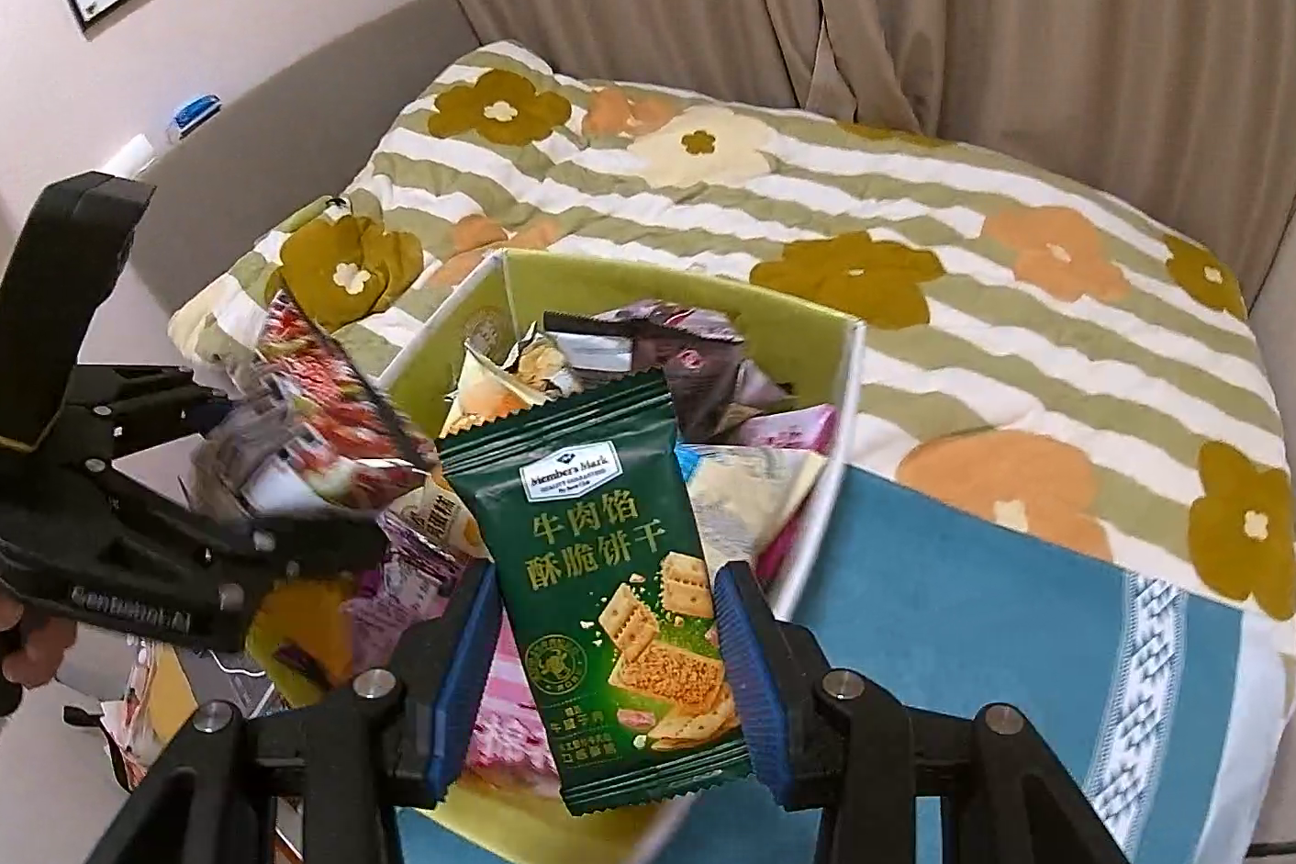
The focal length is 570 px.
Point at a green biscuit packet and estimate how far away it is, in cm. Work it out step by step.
Position in the image: (611, 588)
Endpoints: (513, 632), (708, 567)
Apparent size = √((708 − 513)² + (632 − 567)²) = 206 px
True size ≈ 4.3 cm
Distance = focal length × true size ÷ apparent size = 570 × 4.3 ÷ 206 = 11.9 cm
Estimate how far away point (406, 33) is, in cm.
107.7
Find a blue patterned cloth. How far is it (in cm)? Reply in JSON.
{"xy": [1014, 660], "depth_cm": 25.0}
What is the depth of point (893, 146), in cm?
85.7
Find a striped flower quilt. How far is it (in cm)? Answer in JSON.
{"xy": [1014, 193], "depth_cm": 72.6}
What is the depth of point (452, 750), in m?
0.071
